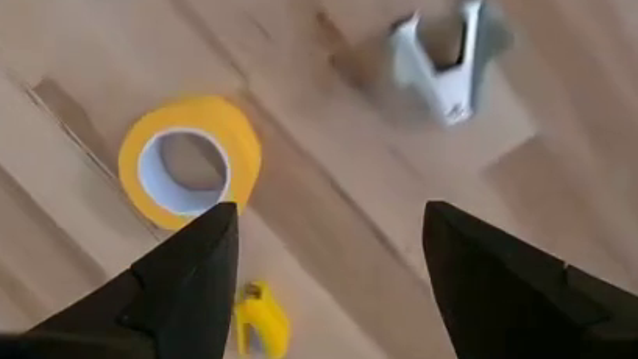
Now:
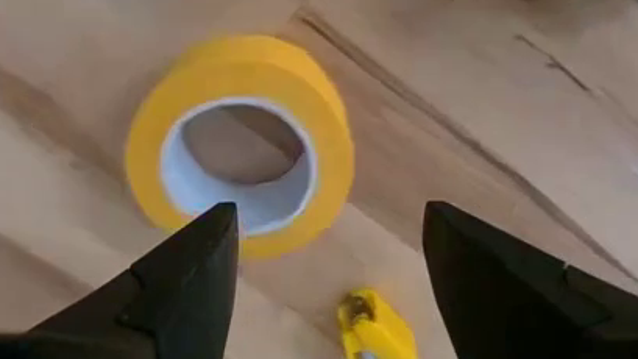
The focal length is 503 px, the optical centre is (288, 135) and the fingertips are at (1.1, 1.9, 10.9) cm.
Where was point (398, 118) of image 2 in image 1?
[295, 166]
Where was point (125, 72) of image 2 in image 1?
[132, 105]
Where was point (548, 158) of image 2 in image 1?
[390, 212]
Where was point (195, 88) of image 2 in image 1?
[169, 118]
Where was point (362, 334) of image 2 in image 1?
[248, 309]
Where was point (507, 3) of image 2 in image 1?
[364, 108]
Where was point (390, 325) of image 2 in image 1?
[269, 304]
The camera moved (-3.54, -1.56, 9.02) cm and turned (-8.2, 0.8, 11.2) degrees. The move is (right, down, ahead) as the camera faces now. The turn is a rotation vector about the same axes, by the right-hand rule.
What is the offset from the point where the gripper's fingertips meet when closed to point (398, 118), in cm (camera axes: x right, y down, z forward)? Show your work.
In image 1: (295, 166)
Lens distortion: small
With the camera's turn undone = (295, 166) rotated by (8.2, -0.8, -11.2) degrees = (287, 93)
Parallax in x = 287 − 398 = -111 px
Pixels from centre = 287 − 288 = -1 px
Depth = (focal length × move right − pixels from centre × move ahead) / parallax = (503 × (-3.54) − (-1) × 9.02) / (-111) = (-1780.62 − (-9.02)) / (-111) = -1771.6 / (-111) = 16.0 cm
Right of the camera = (x − centre x) × depth / focal length = (398 − 288) × 16.0 / 503 = 3.5 cm
Down from the camera = (y − centre y) × depth / focal length = (118 − 135) × 16.0 / 503 = -0.5 cm
From the fingertips = (right, down, depth) − fingertips = (3.5, -0.5, 16.0) − (1.1, 1.9, 10.9) = (2.4, -2.4, 5.1) cm
Between the fingers? no
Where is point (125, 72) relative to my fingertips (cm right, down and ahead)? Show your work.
In image 1: (132, 105)
Lens distortion: small
With the camera's turn undone = (132, 105) rotated by (8.2, -0.8, -11.2) degrees = (112, 64)
Parallax in x = 112 − 125 = -13 px
Pixels from centre = 112 − 288 = -176 px
Depth = (focal length × move right − pixels from centre × move ahead) / parallax = (503 × (-3.54) − (-176) × 9.02) / (-13) = (-1780.62 − (-1587.52)) / (-13) = -193.1 / (-13) = 14.9 cm
Right of the camera = (x − centre x) × depth / focal length = (125 − 288) × 14.9 / 503 = -4.8 cm
Down from the camera = (y − centre y) × depth / focal length = (72 − 135) × 14.9 / 503 = -1.9 cm
From the fingertips = (right, down, depth) − fingertips = (-4.8, -1.9, 14.9) − (1.1, 1.9, 10.9) = (-5.9, -3.8, 4.0) cm
Between the fingers? no
